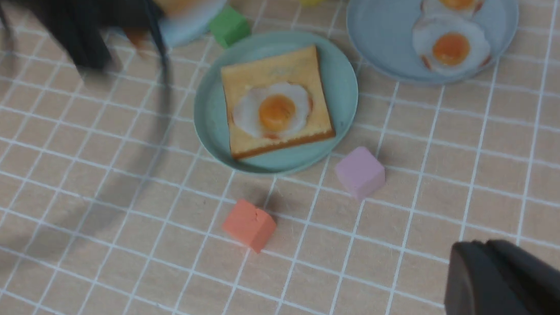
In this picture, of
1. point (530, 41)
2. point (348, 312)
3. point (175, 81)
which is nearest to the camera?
point (348, 312)

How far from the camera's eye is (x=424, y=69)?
512 mm

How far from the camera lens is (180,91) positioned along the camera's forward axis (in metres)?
0.574

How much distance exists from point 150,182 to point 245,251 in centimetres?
14.1

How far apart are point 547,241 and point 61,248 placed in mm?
486

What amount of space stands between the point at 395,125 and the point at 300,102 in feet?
0.343

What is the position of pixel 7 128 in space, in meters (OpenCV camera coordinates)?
(-0.344, -0.036, 0.603)

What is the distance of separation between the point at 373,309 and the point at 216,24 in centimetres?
36.6

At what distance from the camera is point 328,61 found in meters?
0.536

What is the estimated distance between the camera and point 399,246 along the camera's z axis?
43.8 cm

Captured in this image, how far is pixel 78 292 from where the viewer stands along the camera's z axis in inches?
19.05

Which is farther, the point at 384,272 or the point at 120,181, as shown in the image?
the point at 120,181

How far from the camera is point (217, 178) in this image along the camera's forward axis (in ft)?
1.673

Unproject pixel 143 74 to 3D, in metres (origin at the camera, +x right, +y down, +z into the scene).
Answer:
(-0.172, -0.105, 0.598)

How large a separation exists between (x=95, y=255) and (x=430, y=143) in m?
0.370

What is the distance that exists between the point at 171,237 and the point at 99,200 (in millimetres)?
102

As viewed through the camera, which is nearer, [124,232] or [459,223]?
[459,223]

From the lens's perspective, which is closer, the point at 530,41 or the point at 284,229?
the point at 284,229

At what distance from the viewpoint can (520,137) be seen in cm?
45.9

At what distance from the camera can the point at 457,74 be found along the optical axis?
49.6 centimetres

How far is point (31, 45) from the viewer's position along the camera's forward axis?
0.663 metres

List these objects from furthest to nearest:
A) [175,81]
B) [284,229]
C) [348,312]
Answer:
[175,81]
[284,229]
[348,312]

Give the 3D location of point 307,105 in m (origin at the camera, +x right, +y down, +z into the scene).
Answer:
(0.030, -0.056, 0.501)
